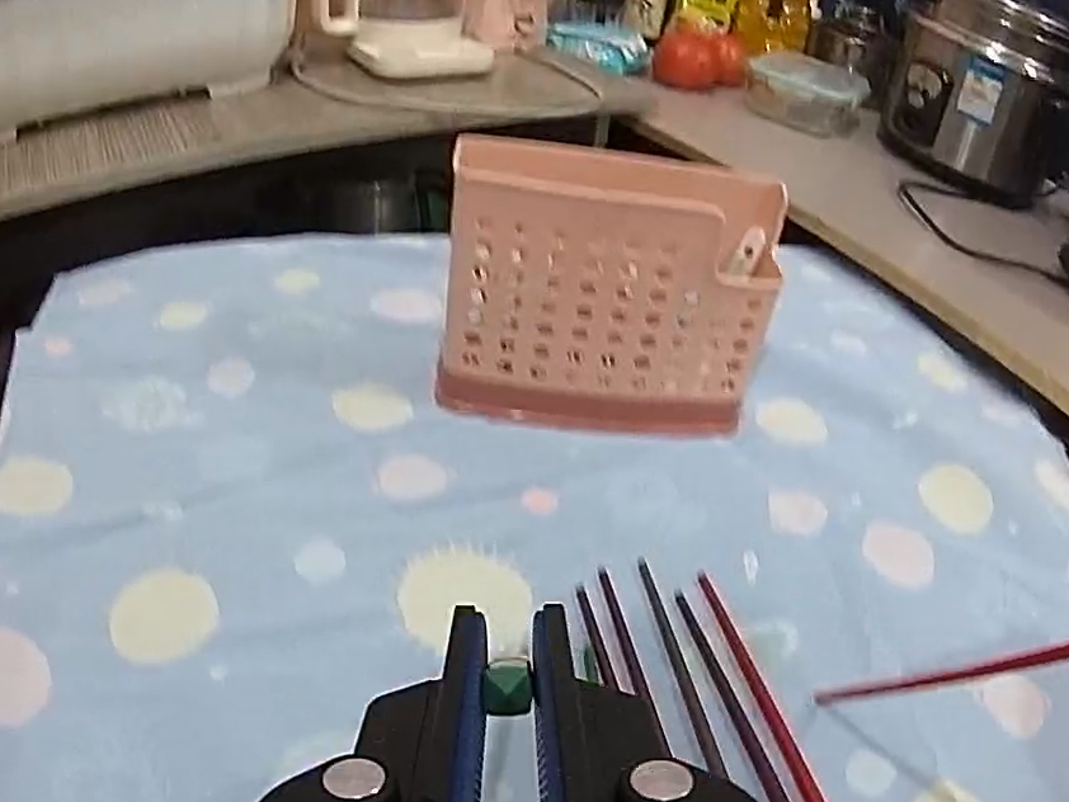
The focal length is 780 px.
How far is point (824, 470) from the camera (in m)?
0.45
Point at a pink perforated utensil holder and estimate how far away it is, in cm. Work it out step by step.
Position in the image: (610, 306)
Edge pixels: (448, 276), (777, 302)
Span in the image = sqrt((777 - 448)**2 + (302 - 276)**2) = 330 px
Physical span ~ 18.3 cm
Depth = focal length * physical span / span in the image = 780 * 18.3 / 330 = 43.3 cm
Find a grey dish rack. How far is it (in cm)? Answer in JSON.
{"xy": [102, 8], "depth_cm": 55.2}
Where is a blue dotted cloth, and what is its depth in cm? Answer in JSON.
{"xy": [254, 490], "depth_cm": 39.1}
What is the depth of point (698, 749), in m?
0.30
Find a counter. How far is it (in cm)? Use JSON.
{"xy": [889, 198], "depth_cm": 76.6}
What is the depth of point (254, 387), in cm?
45.4
